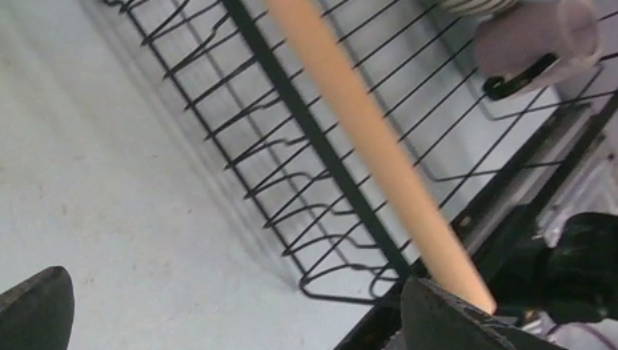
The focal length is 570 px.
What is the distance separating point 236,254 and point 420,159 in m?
0.226

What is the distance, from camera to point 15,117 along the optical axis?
35.9 centimetres

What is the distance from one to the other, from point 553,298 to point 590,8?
0.284 metres

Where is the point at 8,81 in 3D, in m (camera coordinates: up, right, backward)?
(0.062, -0.197, -0.361)

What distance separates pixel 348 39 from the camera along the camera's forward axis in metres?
0.550

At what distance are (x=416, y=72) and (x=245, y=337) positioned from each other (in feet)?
1.047

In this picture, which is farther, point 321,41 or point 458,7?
point 458,7

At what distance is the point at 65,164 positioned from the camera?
37.3cm

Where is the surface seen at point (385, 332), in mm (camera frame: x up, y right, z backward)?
(-143, 68, -520)

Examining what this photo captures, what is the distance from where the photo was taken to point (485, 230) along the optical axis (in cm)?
61.5

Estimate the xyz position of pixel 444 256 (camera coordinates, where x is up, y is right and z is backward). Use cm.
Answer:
(-4.0, 6.4, -28.4)

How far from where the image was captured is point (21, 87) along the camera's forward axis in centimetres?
36.5

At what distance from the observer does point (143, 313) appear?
1.267 feet

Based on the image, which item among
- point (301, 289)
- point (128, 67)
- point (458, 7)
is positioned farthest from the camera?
point (458, 7)

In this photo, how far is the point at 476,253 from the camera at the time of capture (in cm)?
59.7

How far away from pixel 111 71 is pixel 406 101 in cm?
29.7

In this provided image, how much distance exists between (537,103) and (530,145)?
53 mm

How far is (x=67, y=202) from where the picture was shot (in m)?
0.369

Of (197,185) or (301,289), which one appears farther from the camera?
(301,289)

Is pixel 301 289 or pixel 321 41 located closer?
pixel 321 41

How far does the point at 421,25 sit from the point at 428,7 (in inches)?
0.93

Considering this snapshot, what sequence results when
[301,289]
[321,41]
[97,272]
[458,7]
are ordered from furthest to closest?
[458,7] → [301,289] → [97,272] → [321,41]

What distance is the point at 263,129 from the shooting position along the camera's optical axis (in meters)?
0.475
